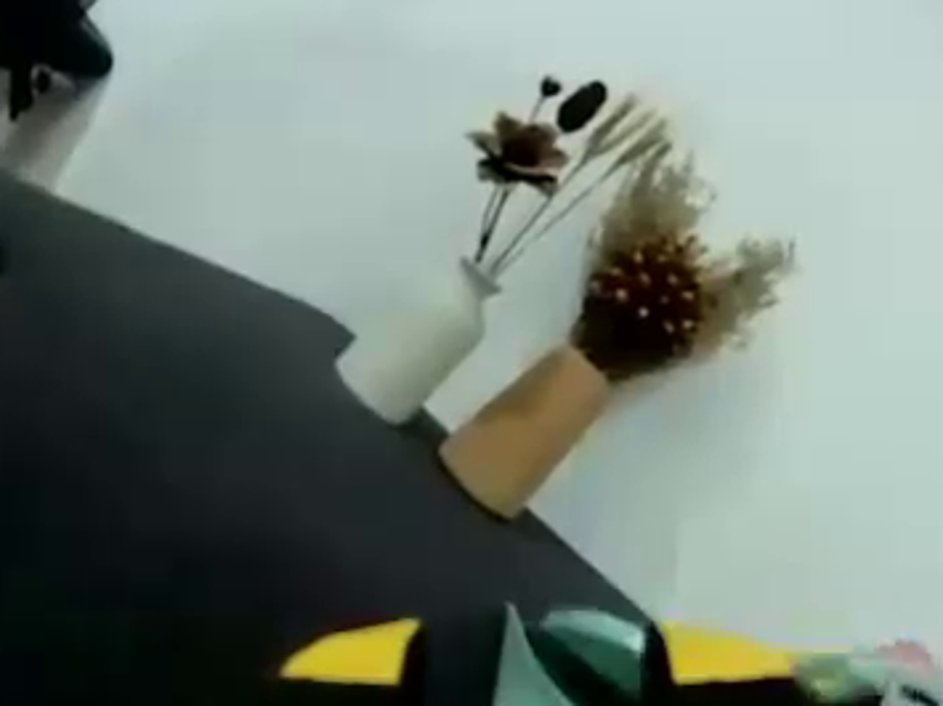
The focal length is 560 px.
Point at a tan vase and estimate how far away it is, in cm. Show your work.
Position in the image: (532, 423)
Edge pixels: (498, 395), (562, 459)
Apparent span = √((562 - 498)² + (459 - 395)²) = 91 px
Actual span ≈ 7.2 cm
Distance = focal length × actual span / apparent span = 560 × 7.2 / 91 = 44.3 cm
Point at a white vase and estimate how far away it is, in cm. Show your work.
Position in the image: (410, 349)
Edge pixels: (395, 308), (455, 368)
Apparent span = √((455 - 395)² + (368 - 308)²) = 85 px
Actual span ≈ 6.6 cm
Distance = focal length × actual span / apparent span = 560 × 6.6 / 85 = 43.5 cm
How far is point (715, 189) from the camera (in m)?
0.591
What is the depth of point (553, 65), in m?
0.606
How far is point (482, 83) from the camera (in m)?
0.606
